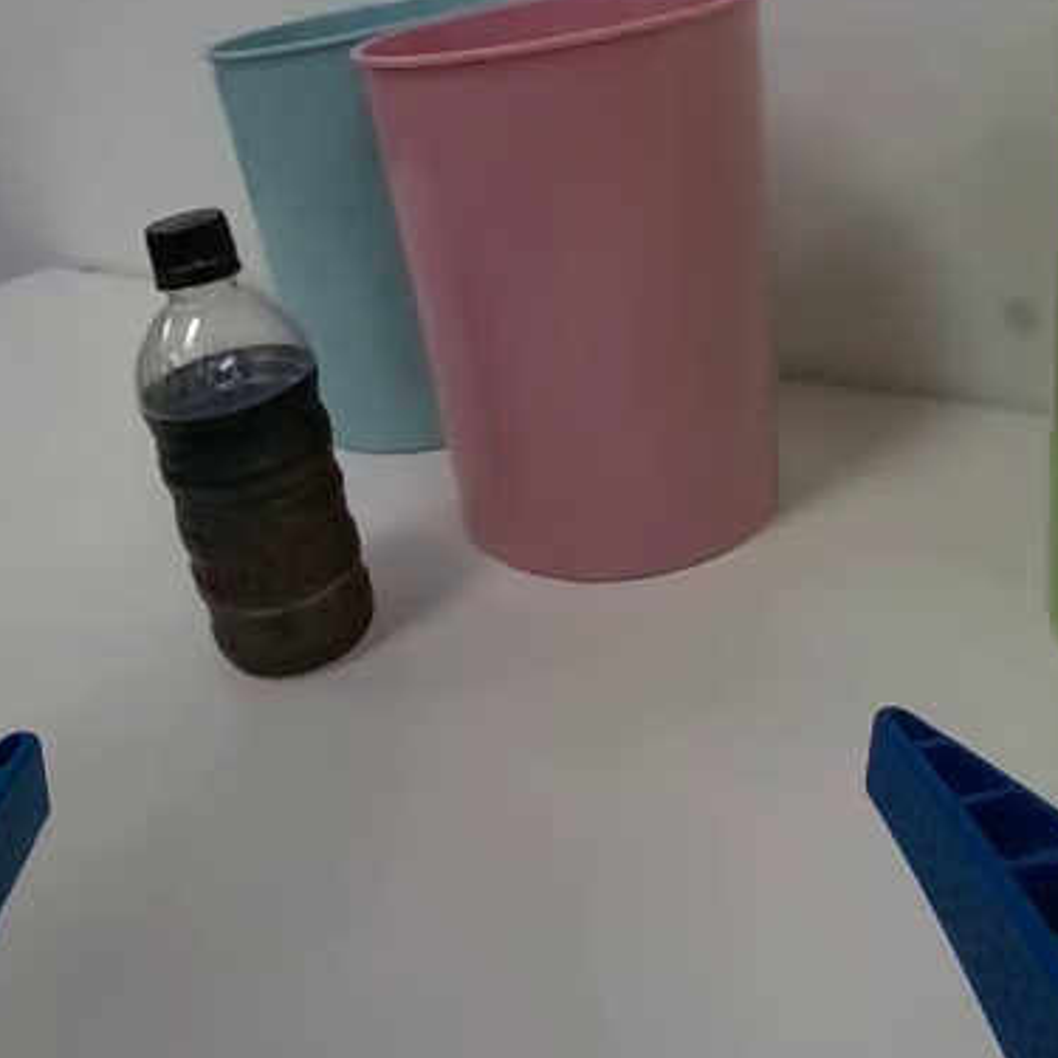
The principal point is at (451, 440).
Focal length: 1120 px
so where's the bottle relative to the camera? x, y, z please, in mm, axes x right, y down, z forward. -77, -11, 396
